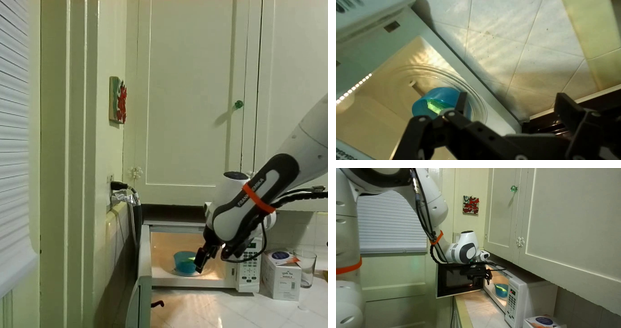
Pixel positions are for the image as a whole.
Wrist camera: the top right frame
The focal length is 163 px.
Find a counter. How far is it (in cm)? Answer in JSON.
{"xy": [543, 66], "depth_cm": 31.7}
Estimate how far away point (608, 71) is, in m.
0.293
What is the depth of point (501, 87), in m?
0.377
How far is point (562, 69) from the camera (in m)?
0.312
